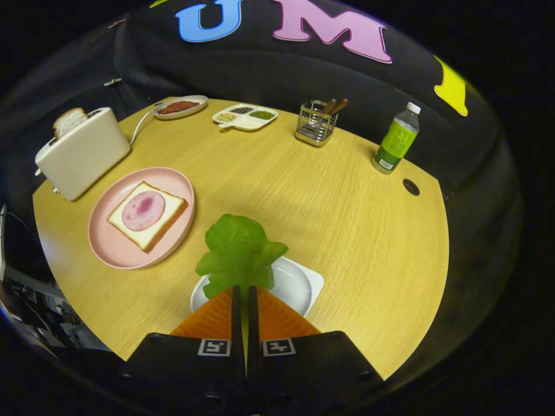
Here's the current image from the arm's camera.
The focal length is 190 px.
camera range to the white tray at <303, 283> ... 9.0 inches
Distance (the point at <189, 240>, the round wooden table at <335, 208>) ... 9.5 inches
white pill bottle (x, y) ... White pill bottle not visible
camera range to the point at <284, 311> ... 4.1 inches
